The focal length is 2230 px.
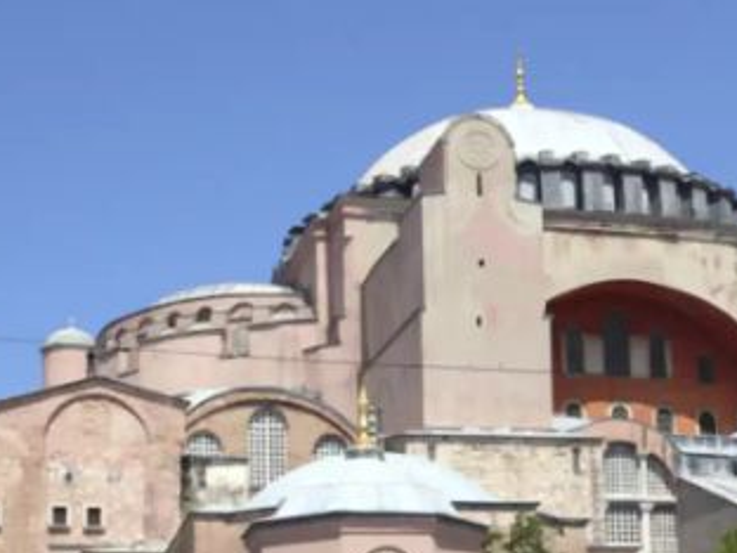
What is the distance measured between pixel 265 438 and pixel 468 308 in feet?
14.0

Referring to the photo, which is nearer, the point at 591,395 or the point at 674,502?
the point at 674,502

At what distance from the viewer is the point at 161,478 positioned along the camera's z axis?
36678mm

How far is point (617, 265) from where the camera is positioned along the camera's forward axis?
147 feet

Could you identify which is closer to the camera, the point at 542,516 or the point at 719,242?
the point at 542,516

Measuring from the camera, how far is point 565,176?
4769 cm

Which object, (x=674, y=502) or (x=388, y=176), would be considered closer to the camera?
(x=674, y=502)

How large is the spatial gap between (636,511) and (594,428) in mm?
1630

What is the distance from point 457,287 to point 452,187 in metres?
1.85

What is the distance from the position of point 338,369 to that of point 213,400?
5.46 meters

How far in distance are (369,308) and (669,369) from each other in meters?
6.64

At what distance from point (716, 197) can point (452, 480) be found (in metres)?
21.3

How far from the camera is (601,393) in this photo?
45.1 meters

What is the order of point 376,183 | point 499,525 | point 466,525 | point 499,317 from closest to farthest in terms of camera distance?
point 466,525 → point 499,525 → point 499,317 → point 376,183

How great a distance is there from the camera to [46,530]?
1408 inches

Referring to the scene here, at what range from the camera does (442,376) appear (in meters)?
38.9

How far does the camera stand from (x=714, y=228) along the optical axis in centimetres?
4602

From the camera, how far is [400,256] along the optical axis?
136ft

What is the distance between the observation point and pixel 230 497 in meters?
36.2

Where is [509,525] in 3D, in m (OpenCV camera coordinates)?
(2.13, 3.78, 33.79)

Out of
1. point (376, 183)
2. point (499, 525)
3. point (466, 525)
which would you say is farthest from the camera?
point (376, 183)

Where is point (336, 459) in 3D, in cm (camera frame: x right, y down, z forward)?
(-38, 221, 2711)

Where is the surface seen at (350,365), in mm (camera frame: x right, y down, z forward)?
(-334, 1724, 43678)
